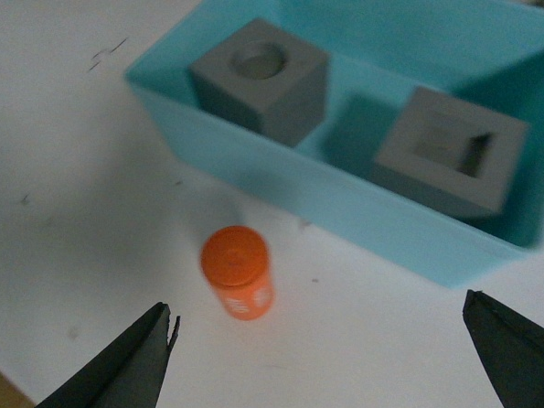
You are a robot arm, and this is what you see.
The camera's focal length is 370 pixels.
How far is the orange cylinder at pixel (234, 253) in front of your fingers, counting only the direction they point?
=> About 120mm.
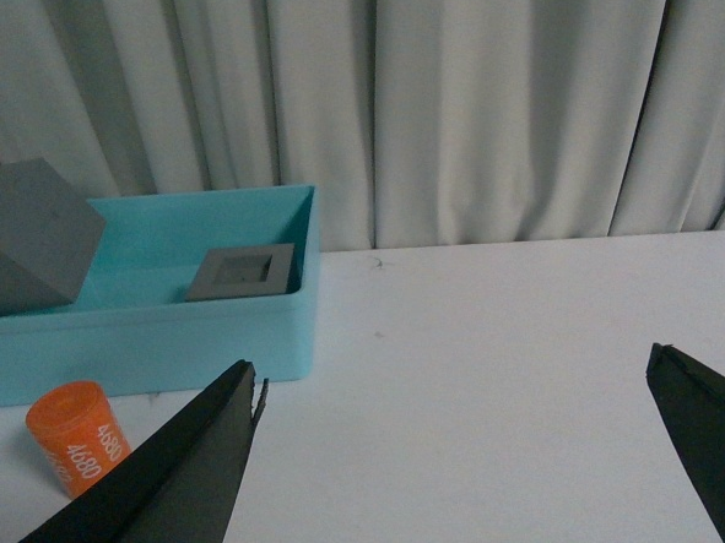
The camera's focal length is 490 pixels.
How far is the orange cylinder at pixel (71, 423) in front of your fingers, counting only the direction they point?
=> About 147mm.
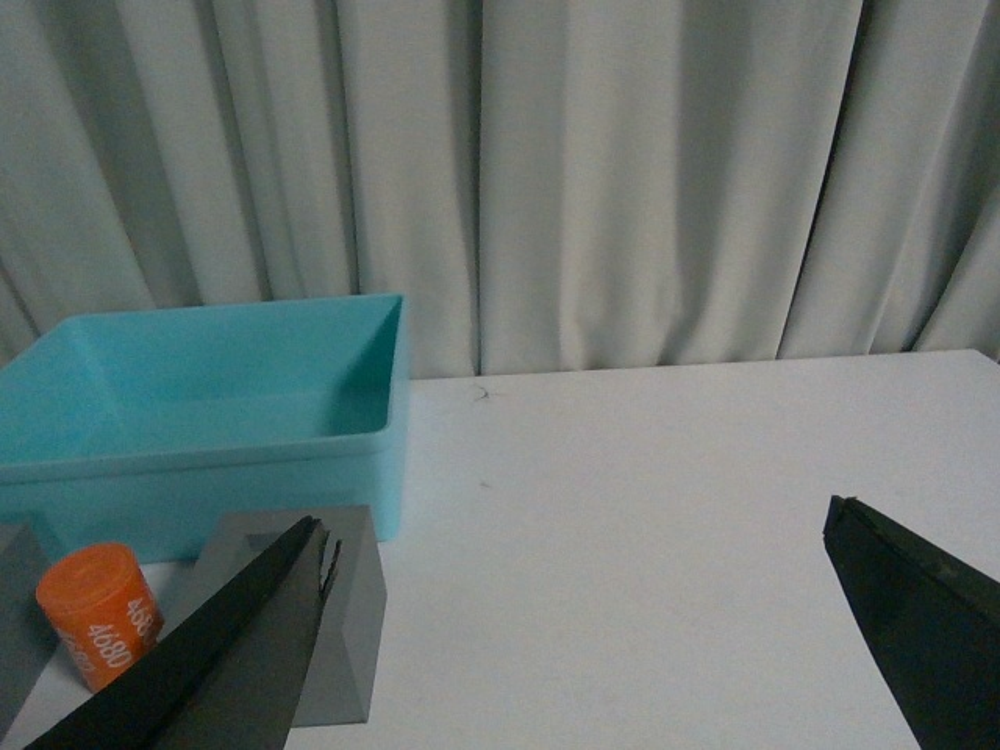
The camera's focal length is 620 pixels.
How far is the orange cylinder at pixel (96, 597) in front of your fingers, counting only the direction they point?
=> About 148mm.
